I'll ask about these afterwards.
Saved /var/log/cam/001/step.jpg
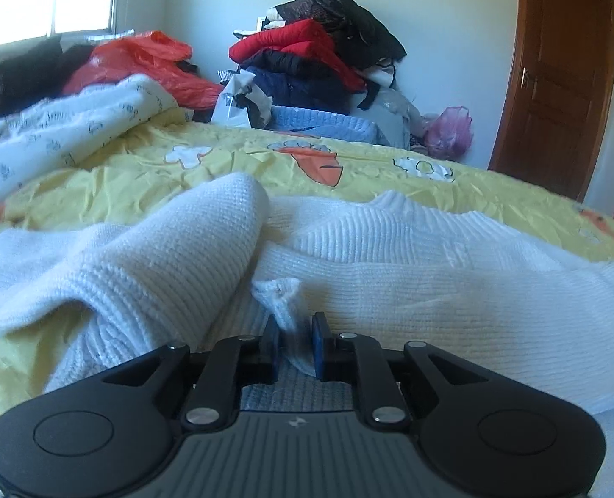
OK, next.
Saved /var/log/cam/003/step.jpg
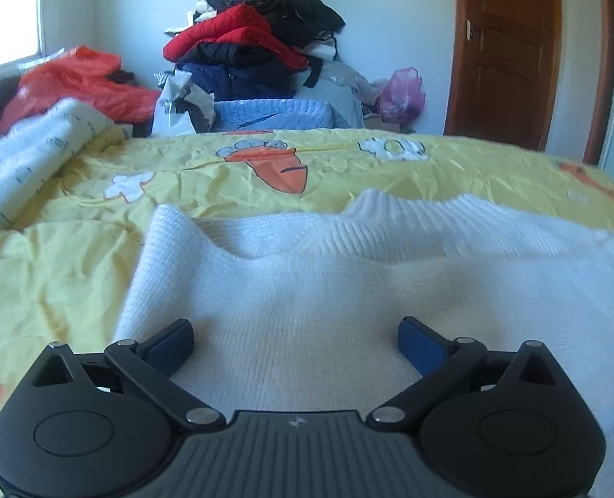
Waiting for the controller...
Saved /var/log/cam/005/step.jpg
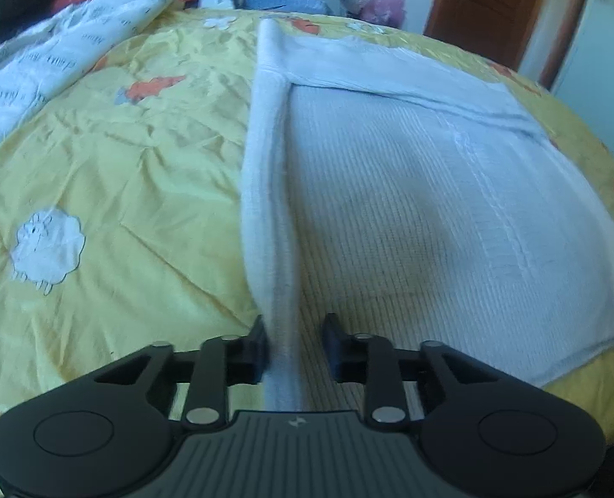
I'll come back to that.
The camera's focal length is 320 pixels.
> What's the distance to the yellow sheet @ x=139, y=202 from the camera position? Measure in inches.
About 7.6in
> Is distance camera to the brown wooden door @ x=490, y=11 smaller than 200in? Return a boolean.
True
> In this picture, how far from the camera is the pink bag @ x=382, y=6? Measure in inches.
About 60.8in
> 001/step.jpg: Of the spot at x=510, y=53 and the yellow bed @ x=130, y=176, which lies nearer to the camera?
The yellow bed @ x=130, y=176
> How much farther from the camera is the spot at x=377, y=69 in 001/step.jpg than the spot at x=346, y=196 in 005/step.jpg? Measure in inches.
50.4in
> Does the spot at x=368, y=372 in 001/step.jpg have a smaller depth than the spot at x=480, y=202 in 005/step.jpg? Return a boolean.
True
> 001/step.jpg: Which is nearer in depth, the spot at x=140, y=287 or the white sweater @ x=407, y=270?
The spot at x=140, y=287
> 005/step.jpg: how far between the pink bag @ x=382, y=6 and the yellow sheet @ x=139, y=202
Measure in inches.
About 83.6in
